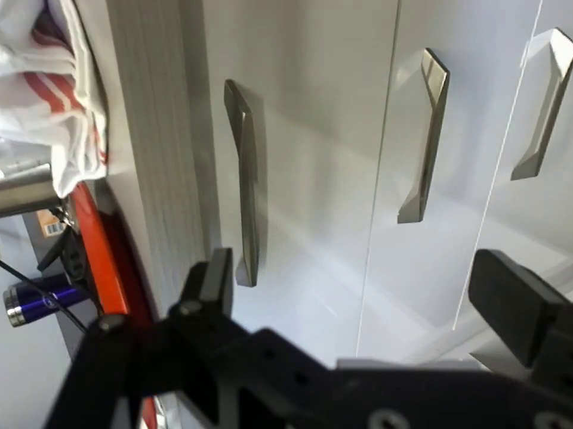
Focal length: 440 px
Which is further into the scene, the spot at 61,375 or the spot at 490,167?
spot at 61,375
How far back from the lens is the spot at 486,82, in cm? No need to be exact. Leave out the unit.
50
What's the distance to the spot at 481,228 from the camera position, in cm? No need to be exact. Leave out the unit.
62
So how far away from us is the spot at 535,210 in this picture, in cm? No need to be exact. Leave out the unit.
68
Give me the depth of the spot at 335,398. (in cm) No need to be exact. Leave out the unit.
8
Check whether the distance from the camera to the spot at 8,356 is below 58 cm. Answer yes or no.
No.
